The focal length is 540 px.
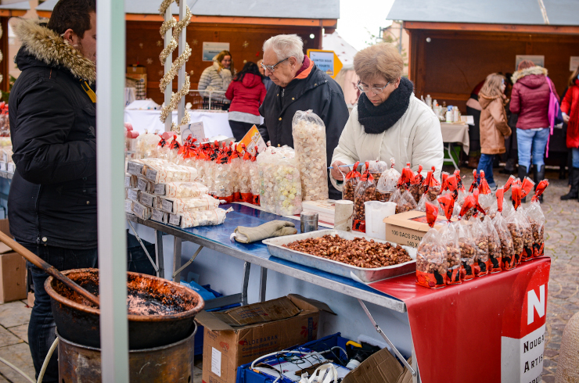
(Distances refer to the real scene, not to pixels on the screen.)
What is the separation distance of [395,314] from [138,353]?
4.08ft

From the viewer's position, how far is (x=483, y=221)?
82.7 inches

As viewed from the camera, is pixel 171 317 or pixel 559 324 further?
pixel 559 324

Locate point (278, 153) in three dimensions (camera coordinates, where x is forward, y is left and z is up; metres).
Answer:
(3.06, 0.06, 0.22)

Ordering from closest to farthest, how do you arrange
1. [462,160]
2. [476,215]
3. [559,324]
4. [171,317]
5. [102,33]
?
[102,33], [171,317], [476,215], [559,324], [462,160]

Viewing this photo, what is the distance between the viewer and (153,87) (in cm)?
1308

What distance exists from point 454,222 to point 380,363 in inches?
26.8

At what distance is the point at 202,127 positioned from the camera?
12.6 ft

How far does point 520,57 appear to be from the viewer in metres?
12.2

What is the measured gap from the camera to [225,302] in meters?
3.02

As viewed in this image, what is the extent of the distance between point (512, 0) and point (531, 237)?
1114 centimetres

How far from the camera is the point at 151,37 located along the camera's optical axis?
12.9 m

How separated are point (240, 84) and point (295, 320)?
5.68 metres

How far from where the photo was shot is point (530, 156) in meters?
8.23

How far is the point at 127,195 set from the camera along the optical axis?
10.3 feet

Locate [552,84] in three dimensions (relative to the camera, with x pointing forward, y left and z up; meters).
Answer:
(7.98, -3.91, 1.59)

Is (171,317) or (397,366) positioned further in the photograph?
(397,366)

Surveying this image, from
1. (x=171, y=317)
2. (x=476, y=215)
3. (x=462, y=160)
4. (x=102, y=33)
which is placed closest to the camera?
(x=102, y=33)

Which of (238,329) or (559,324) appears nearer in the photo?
(238,329)

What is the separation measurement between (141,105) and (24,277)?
536 cm

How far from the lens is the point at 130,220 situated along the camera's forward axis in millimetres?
3096

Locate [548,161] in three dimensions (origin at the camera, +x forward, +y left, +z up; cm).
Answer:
(1084, -524, 61)

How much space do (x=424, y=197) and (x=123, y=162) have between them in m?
1.50
